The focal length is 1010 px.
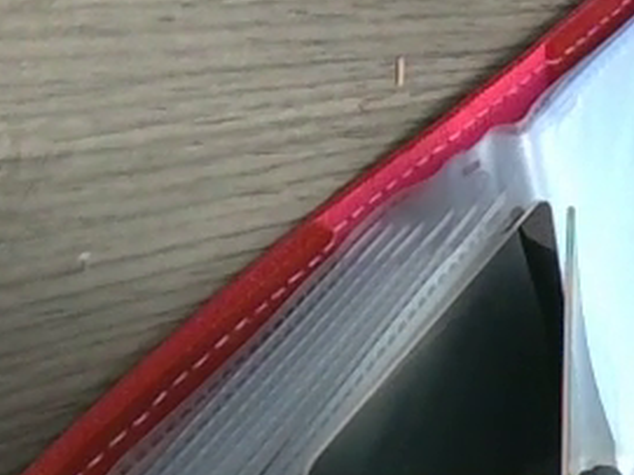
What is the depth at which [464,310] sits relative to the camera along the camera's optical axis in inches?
4.93

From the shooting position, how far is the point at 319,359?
0.382 feet

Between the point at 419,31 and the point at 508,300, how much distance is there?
36 mm

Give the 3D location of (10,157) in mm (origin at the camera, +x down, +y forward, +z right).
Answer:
(-7, 100, -26)

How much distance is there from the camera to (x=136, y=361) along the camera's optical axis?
11.4 cm

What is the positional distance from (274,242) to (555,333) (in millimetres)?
43

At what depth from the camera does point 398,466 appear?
12.1 cm

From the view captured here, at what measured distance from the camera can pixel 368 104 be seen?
0.13 meters

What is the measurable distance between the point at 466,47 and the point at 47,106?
2.24 inches

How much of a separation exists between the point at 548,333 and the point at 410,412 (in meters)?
0.03

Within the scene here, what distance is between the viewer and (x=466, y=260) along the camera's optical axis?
12.5cm

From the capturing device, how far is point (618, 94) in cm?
14.8

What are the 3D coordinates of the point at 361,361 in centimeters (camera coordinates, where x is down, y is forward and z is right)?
(1.4, 11.6, 0.5)

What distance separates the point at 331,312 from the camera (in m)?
0.12

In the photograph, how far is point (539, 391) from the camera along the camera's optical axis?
141 mm

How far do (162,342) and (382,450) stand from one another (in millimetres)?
27

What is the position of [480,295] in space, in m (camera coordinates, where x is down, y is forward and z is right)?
(0.007, 0.128, 0.021)
